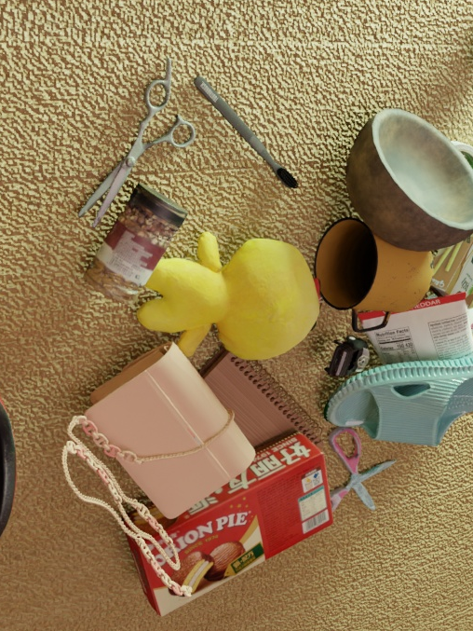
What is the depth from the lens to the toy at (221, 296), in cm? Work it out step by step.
Opposite edges: (136, 311), (319, 311)
Physical span across the line of sight ~ 18.9 cm
Span in the image = 319 - 136 = 183 px
Focal length ~ 850 px
Depth = focal length * physical span / span in the image = 850 * 18.9 / 183 = 87.8 cm
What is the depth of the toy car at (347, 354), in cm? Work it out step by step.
Opposite edges: (359, 337), (340, 378)
Physical span across the line of sight ~ 5.3 cm
Span in the image = sqrt((359 - 340)**2 + (378 - 337)**2) = 45 px
Depth = focal length * physical span / span in the image = 850 * 5.3 / 45 = 100.1 cm
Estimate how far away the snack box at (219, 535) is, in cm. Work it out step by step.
Opposite edges: (139, 574), (324, 471)
Physical span across the line of sight ~ 24.2 cm
Span in the image = sqrt((324 - 139)**2 + (574 - 471)**2) = 212 px
Depth = focal length * physical span / span in the image = 850 * 24.2 / 212 = 97.0 cm
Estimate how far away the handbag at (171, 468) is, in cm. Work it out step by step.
Opposite edges: (62, 456), (192, 590)
Physical span across the line of sight ~ 18.1 cm
Span in the image = sqrt((192 - 62)**2 + (590 - 456)**2) = 187 px
Depth = focal length * physical span / span in the image = 850 * 18.1 / 187 = 82.3 cm
